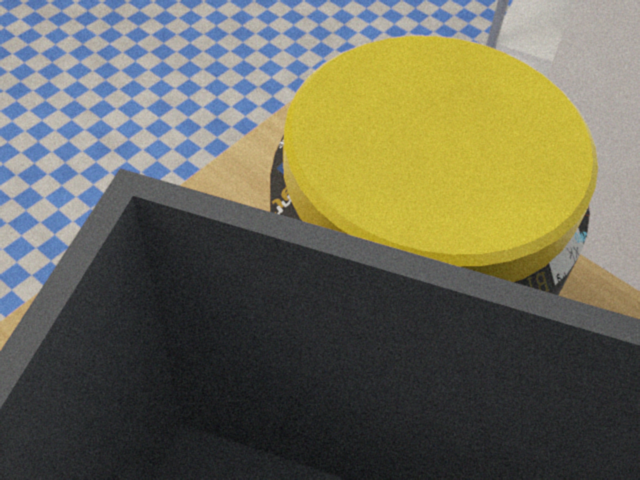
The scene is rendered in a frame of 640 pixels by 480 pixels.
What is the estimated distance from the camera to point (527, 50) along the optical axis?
4.972 ft

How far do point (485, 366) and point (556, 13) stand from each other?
60.94 inches

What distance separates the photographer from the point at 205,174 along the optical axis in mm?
335

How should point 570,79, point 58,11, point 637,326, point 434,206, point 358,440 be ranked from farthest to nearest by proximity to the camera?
point 58,11 > point 570,79 > point 358,440 > point 434,206 > point 637,326

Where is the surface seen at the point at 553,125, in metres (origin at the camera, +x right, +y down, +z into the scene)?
(0.062, -0.030, 0.212)

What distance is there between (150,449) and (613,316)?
143mm

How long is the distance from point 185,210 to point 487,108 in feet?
0.297

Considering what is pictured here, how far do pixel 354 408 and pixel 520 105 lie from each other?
0.093m

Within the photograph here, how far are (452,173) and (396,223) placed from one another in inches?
0.87

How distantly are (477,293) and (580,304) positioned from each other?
0.068ft

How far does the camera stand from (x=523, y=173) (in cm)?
20.1

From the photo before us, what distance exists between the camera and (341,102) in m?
0.213

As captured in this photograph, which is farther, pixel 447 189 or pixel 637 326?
pixel 447 189

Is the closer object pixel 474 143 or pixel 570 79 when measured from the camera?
pixel 474 143

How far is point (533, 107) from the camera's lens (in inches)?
8.51

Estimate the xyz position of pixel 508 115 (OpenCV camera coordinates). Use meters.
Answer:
(0.050, -0.033, 0.214)

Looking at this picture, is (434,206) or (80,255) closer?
(80,255)

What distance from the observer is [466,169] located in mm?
201

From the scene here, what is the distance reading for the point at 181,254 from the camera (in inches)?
7.25

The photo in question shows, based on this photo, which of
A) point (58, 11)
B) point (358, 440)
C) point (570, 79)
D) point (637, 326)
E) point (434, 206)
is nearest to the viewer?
point (637, 326)

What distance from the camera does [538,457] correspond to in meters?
0.204

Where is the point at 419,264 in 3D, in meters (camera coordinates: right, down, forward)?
(0.020, 0.005, 0.165)

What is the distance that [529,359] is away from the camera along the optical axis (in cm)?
17.2
